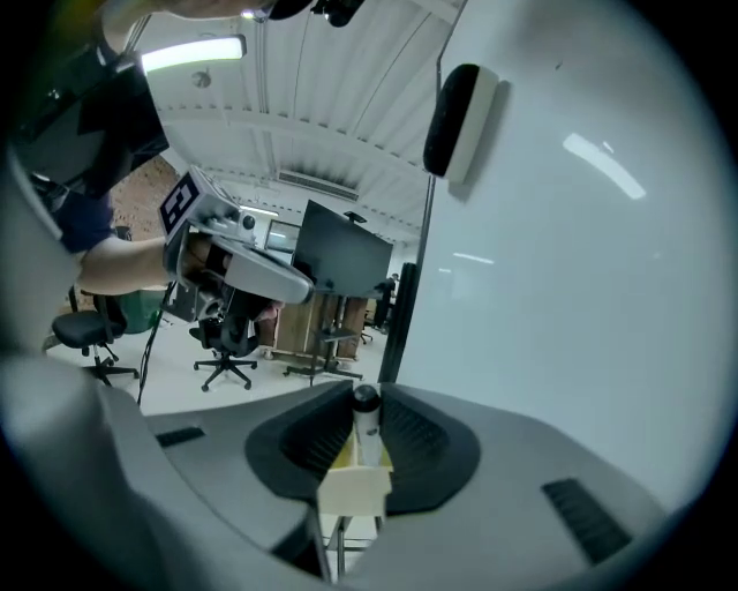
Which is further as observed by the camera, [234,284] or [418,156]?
[418,156]

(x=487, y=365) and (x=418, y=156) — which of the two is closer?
(x=487, y=365)

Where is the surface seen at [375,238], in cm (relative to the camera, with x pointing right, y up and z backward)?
(7.9, 59.5, -186.9)

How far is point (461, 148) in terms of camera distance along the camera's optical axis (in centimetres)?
10.6

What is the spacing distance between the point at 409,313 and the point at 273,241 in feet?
15.645

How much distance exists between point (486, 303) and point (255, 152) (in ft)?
11.645

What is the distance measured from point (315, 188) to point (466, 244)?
312.3 cm

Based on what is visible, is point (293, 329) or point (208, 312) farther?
point (293, 329)

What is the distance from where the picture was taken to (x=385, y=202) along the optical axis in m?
3.393

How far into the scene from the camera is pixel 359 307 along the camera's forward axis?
2090 mm

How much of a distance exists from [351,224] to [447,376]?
1.632m

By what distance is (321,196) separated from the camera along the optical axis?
2.848 meters

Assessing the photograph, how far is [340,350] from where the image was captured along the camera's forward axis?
2078 millimetres

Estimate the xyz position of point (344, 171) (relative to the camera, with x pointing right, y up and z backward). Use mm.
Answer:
(-397, 2003, -2532)

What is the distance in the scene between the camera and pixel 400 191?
284.3 centimetres

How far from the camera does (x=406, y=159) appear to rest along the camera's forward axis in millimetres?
2017

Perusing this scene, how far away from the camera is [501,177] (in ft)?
0.281
